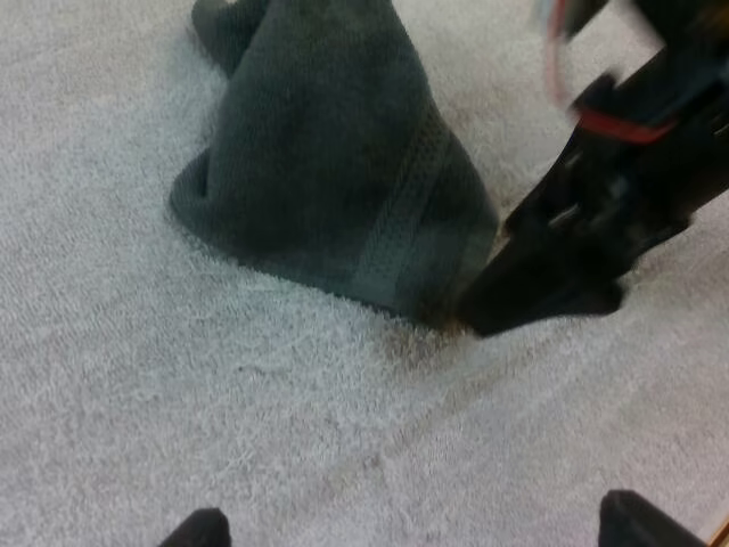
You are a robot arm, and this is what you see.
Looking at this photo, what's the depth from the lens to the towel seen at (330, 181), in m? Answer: 0.356
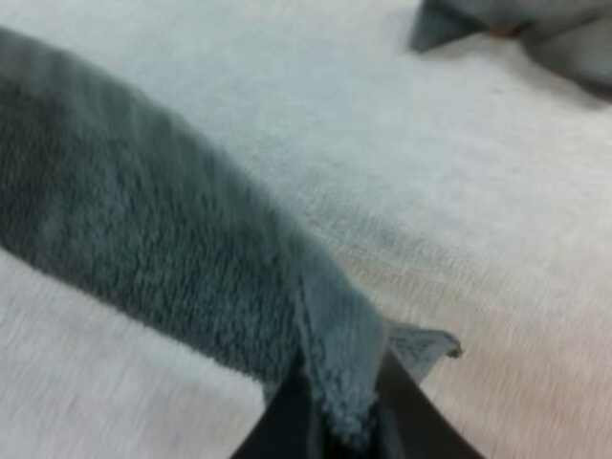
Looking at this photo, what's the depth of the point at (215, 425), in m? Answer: 0.419
